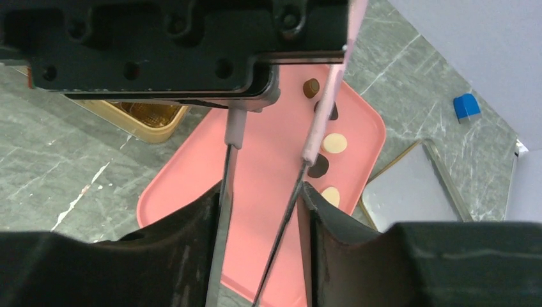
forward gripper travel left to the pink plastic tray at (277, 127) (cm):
17
